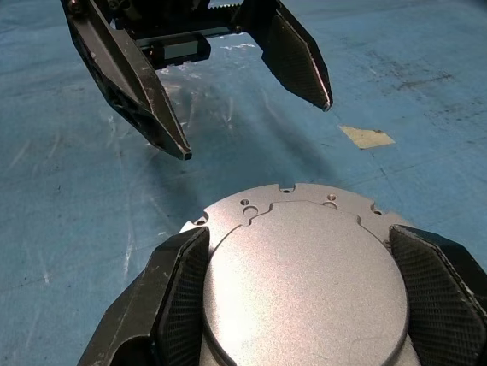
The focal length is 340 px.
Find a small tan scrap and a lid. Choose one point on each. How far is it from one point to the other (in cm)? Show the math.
Small tan scrap: pixel (367, 137), depth ≈ 21.7 cm
Lid: pixel (307, 299), depth ≈ 8.4 cm
Gap in the image plane ≈ 9.0 cm
Depth gap = 21.7 - 8.4 = 13.3 cm
Distance = sqrt(gap in the image plane^2 + depth gap^2) = sqrt(9.0^2 + 13.3^2) = 16.1 cm
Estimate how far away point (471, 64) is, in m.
0.295
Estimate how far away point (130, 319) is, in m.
0.063
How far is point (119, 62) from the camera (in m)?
0.118
